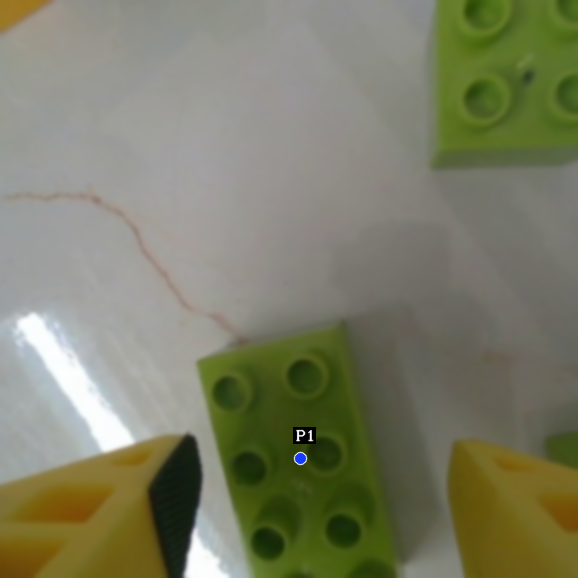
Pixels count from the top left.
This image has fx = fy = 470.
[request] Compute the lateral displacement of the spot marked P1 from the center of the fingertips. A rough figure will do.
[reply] left: 5 mm
